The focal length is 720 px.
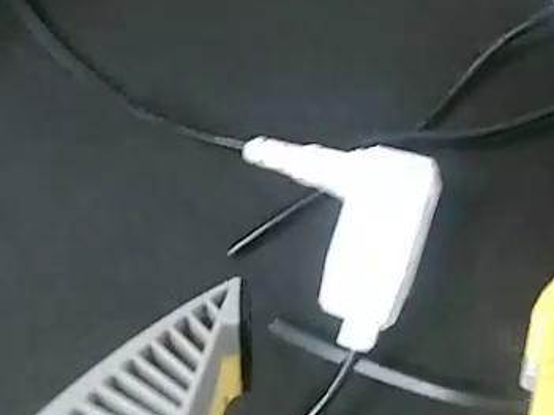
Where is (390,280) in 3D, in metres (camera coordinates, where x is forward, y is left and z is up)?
(0.186, -0.030, -0.019)

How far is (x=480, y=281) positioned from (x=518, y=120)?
48mm

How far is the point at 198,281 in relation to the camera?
0.731ft

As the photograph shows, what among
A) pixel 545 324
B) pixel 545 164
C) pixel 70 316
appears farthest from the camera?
pixel 70 316

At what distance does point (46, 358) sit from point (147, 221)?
0.175 ft

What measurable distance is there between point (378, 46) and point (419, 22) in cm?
1.4

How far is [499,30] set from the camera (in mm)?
216

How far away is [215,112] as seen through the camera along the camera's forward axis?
22.9 centimetres

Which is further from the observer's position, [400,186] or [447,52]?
[447,52]

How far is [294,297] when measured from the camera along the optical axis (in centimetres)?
21.6

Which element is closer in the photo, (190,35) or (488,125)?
(488,125)

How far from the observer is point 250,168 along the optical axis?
22.5cm

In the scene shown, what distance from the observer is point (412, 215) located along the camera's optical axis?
0.603 feet

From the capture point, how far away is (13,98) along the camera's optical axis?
243 millimetres

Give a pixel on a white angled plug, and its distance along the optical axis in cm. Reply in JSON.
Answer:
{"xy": [373, 234], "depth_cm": 18.5}

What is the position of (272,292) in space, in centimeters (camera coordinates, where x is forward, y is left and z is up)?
(21.8, 0.1, -2.6)

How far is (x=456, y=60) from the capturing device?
0.713 ft

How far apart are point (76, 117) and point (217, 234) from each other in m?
0.06
